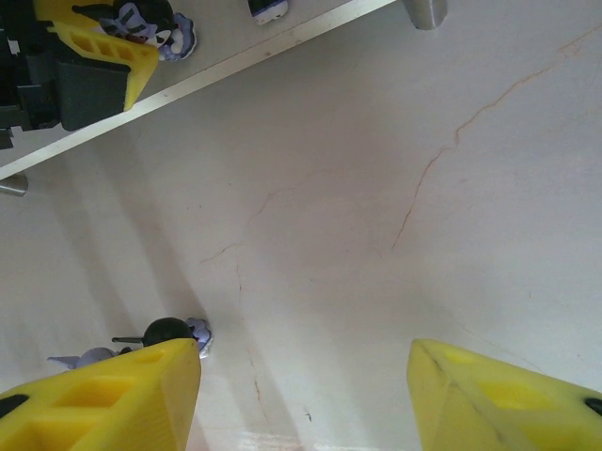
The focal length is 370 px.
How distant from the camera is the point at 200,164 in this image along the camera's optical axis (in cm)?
32.2

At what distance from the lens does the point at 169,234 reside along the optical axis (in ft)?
1.071

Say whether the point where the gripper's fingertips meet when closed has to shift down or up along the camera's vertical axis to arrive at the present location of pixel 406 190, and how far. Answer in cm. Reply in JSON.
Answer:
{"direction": "up", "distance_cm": 5.7}

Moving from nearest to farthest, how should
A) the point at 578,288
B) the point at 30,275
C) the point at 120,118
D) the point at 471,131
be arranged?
1. the point at 578,288
2. the point at 471,131
3. the point at 120,118
4. the point at 30,275

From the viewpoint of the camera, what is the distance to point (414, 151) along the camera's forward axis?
0.249 meters

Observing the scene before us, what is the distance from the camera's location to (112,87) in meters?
0.205

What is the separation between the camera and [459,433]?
66 mm

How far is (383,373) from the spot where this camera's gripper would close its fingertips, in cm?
16.7

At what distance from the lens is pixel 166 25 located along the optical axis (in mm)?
226

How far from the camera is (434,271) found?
0.235m

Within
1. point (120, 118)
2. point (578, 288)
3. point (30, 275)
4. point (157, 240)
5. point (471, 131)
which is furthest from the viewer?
point (30, 275)

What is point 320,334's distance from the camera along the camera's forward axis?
259 mm

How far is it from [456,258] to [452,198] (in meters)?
0.038

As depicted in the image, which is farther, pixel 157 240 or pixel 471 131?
pixel 157 240

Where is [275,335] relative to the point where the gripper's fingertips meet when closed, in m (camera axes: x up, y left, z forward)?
(-0.048, 0.019, 0.180)

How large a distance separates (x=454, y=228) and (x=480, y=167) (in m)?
0.042

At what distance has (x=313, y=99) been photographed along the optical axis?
0.936 ft

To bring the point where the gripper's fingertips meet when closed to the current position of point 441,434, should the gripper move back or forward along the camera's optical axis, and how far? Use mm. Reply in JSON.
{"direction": "back", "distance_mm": 20}

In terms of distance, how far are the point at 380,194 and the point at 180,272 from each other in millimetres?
181

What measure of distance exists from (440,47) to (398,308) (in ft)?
0.588

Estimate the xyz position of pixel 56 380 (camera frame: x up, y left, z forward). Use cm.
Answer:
(-2.9, 4.6, 7.0)

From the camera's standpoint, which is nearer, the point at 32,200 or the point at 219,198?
the point at 219,198

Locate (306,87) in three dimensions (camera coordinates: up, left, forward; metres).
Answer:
(0.108, -0.005, 0.289)

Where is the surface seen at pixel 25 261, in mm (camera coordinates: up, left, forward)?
(-40, 304, 407)

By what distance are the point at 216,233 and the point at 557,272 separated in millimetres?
237

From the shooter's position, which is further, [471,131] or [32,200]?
[32,200]

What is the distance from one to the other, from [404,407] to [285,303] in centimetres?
10.4
